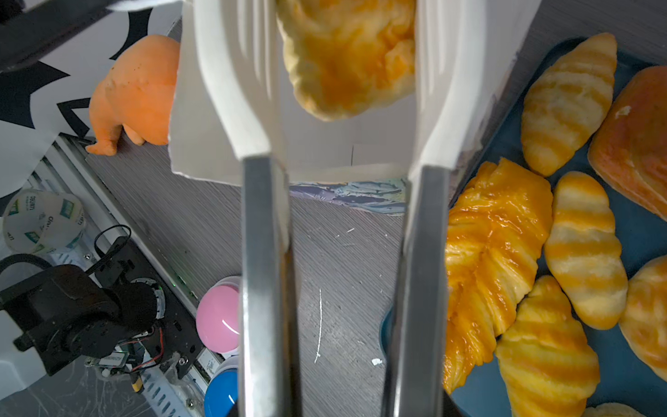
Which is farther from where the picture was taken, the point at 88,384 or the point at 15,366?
the point at 88,384

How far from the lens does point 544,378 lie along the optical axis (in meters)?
0.260

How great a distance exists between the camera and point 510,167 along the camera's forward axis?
0.946 feet

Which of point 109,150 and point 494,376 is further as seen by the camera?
point 109,150

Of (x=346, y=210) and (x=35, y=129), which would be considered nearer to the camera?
(x=346, y=210)

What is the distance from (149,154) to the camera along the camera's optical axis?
46.7cm

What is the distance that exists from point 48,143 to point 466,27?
2.229 feet

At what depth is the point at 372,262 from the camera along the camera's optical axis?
36.2 centimetres

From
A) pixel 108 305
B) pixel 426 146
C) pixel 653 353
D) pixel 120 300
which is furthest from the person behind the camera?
pixel 120 300

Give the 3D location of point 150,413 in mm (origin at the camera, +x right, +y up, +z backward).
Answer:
(-235, -248, -427)

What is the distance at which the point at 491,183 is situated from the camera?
0.954ft

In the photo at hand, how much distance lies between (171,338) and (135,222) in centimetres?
16.4

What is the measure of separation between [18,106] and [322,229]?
1.563 ft

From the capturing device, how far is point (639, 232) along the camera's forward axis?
285mm

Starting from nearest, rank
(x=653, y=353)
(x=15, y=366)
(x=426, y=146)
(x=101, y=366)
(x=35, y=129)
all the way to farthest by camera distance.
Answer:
(x=426, y=146)
(x=653, y=353)
(x=15, y=366)
(x=101, y=366)
(x=35, y=129)

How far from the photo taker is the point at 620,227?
0.289 metres

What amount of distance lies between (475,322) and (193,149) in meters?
0.274

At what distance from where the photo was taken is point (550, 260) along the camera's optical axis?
0.939ft

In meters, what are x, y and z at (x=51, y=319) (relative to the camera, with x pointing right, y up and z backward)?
(-0.259, -0.095, -0.302)

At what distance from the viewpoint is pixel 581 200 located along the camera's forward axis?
0.275 m

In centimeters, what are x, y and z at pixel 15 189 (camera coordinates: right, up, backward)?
(-52.3, 3.2, -53.0)

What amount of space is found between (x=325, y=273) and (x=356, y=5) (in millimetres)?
316

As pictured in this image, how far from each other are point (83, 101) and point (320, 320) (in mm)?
509
